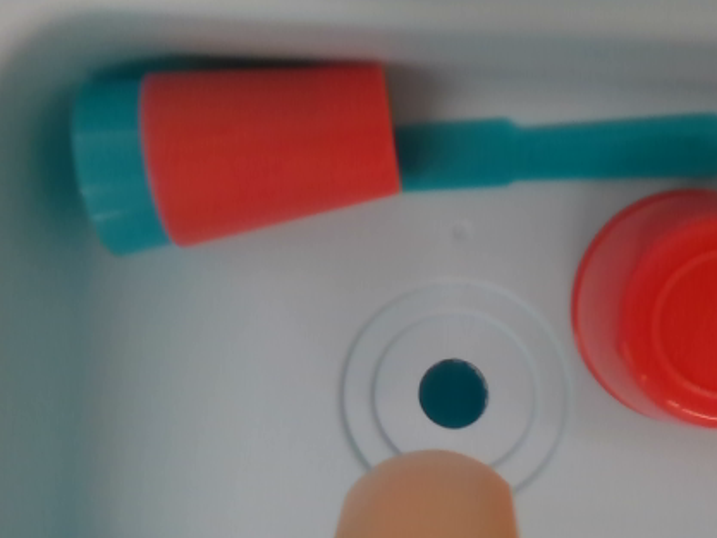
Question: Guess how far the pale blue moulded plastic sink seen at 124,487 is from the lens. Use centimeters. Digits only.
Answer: 27.8

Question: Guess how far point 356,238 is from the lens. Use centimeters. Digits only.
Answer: 26.9

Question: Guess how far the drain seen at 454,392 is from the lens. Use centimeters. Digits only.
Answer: 27.2

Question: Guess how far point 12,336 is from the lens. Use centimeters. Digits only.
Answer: 23.5

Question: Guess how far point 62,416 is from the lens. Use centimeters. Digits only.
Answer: 26.2

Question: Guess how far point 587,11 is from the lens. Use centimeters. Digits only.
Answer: 19.9

